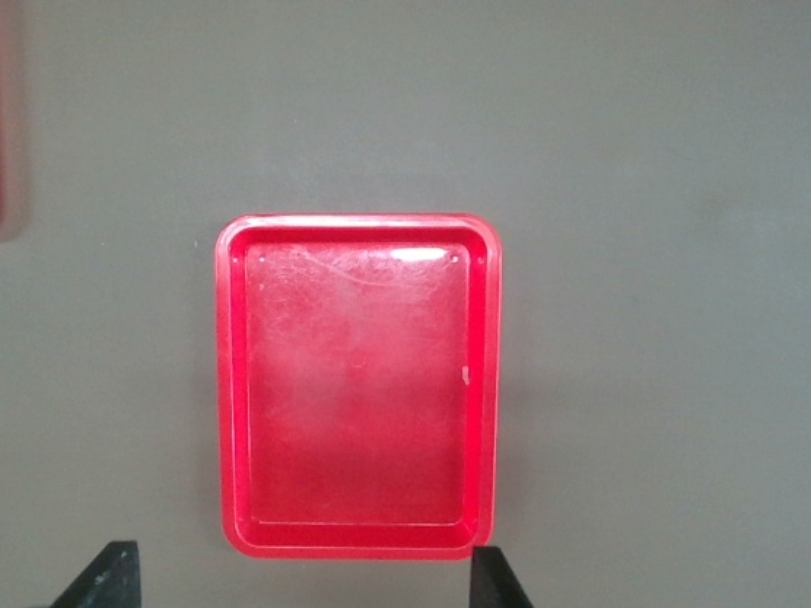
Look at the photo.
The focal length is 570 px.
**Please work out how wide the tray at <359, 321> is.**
26.3 cm

